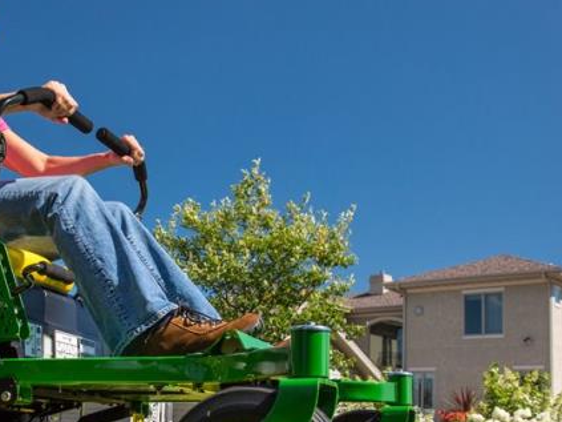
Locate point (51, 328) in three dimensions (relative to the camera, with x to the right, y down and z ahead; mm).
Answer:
(-911, 462, 3810)

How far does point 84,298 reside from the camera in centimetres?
334

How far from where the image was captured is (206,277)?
28974 mm

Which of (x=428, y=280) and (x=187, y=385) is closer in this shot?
(x=187, y=385)

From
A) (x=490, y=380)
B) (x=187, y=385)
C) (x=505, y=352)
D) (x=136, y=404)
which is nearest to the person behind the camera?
(x=187, y=385)

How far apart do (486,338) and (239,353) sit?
29.4 metres

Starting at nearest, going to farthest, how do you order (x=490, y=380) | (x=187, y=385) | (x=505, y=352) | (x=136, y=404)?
(x=187, y=385)
(x=136, y=404)
(x=490, y=380)
(x=505, y=352)

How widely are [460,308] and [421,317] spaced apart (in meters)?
1.30

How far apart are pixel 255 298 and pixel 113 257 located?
25.9 m

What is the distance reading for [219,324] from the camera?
3233 millimetres

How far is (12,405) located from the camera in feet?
12.2

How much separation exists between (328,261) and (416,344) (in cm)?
482

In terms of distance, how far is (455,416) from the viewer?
15380 mm

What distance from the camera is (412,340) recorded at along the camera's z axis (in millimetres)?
32546

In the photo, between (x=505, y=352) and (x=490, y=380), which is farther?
(x=505, y=352)

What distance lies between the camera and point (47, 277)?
378 centimetres

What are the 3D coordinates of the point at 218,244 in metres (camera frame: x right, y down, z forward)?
(-1.89, 1.01, 29.43)

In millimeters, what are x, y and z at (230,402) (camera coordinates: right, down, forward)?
(-150, 570, 2887)

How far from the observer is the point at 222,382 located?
3.24 meters

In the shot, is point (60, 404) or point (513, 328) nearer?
point (60, 404)

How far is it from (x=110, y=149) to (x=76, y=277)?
3.56ft

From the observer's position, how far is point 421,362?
32091 millimetres

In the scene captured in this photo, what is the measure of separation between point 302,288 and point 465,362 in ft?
20.4
